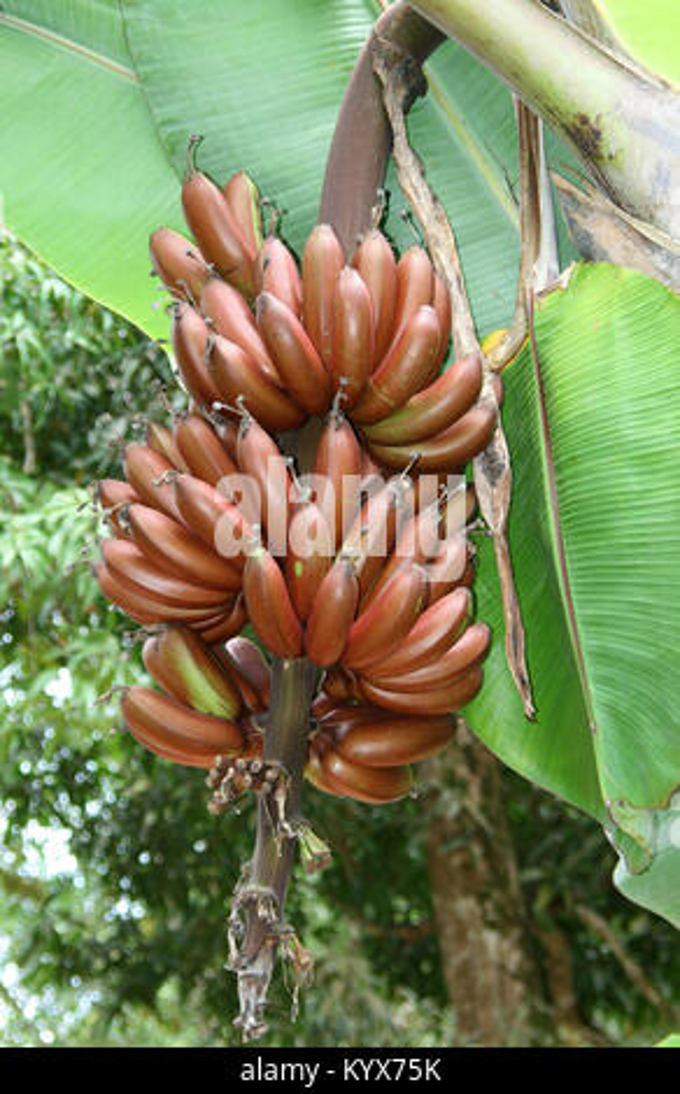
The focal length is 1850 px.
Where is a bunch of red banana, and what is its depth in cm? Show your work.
Location: (317, 331)
Edges: (154, 233), (490, 434)
Apparent size = sqrt((490 - 154)^2 + (434 - 233)^2) = 392 px
Actual size ≈ 32.6 cm
Depth = focal length * actual size / apparent size = 1850 * 32.6 / 392 = 153.9 cm
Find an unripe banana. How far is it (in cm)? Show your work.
Location: (217, 229)
Edges: (189, 145), (248, 294)
Apparent size = sqrt((248 - 189)^2 + (294 - 145)^2) = 160 px
Actual size ≈ 14.3 cm
Depth = focal length * actual size / apparent size = 1850 * 14.3 / 160 = 165.3 cm
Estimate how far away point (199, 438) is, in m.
1.524
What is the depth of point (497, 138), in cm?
192.4
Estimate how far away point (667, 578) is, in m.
1.579
